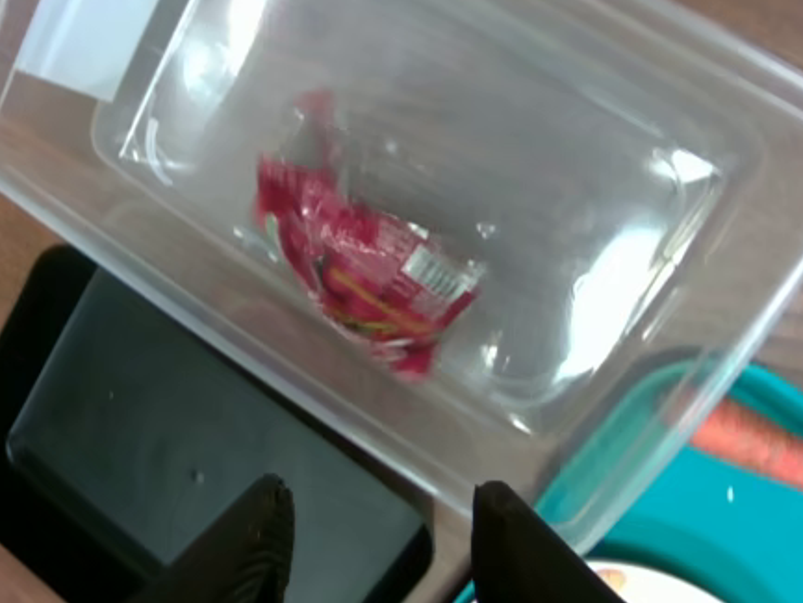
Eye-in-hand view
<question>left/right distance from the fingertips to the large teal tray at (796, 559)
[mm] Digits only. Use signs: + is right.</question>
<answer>+203</answer>
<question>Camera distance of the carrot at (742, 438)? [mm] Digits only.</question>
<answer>272</answer>
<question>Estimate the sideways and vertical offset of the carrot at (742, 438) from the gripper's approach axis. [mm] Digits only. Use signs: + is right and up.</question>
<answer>[+164, -107]</answer>
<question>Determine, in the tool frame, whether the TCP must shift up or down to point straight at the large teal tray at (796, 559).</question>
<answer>down</answer>
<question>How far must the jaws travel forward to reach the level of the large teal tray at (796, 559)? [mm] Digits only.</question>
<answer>135</answer>
